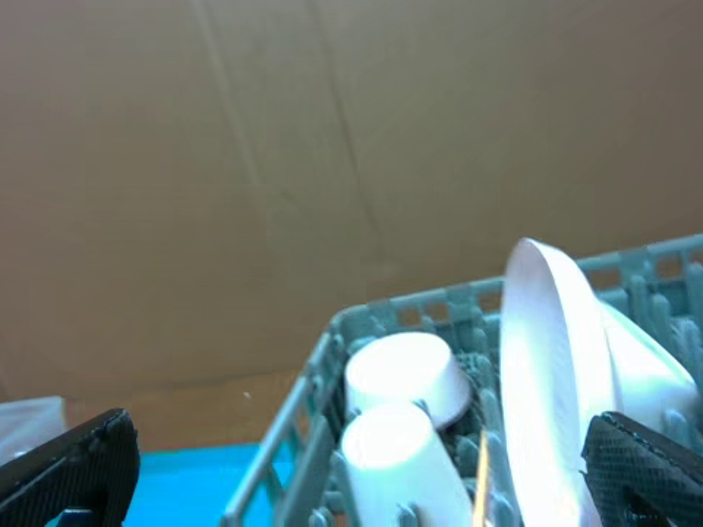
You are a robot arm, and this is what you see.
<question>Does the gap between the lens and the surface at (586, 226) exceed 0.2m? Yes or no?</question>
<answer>Yes.</answer>
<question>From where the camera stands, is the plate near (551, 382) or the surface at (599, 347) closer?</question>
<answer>surface at (599, 347)</answer>
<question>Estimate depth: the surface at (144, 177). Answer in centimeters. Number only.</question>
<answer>68.5</answer>
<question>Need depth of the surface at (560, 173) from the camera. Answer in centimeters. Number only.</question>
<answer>54.5</answer>
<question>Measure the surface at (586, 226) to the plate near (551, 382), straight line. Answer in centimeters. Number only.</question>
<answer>30.4</answer>
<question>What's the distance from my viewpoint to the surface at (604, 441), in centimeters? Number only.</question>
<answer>8.8</answer>
